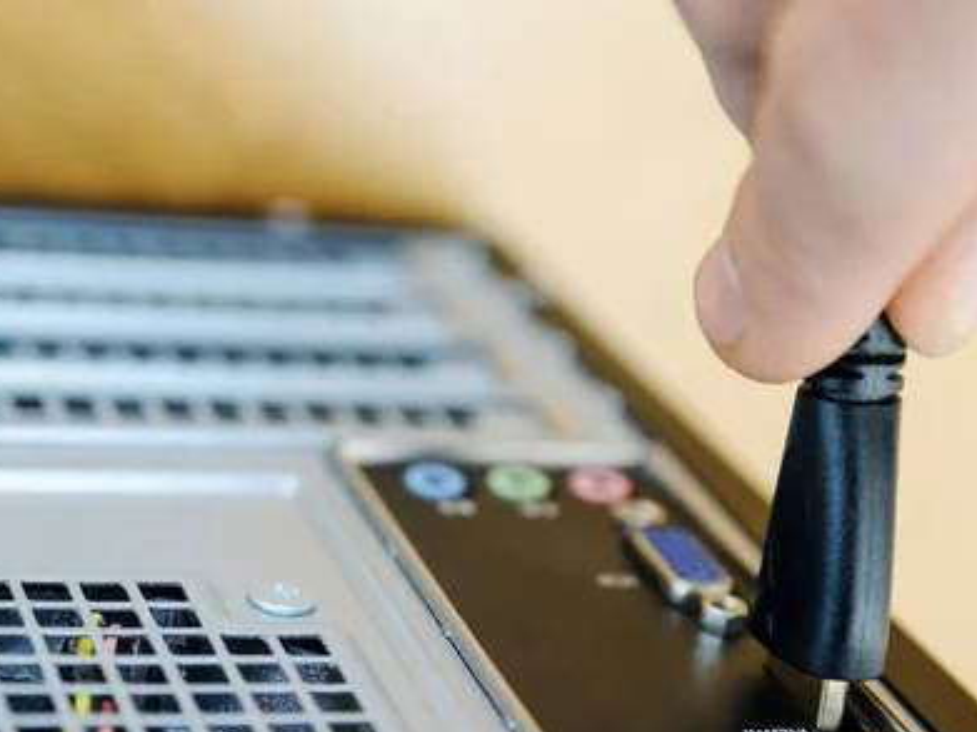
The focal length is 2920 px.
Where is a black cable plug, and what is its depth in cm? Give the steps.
Pixel: (835, 523)
Edges: (820, 728), (880, 318)
Span in pixels = √((880 - 820)² + (728 - 318)²) = 414 px
Actual span ≈ 4.2 cm
Distance = focal length × actual span / span in pixels = 2920 × 4.2 / 414 = 29.6 cm
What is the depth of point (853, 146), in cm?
25.8
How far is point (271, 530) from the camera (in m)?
0.341
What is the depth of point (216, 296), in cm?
42.0
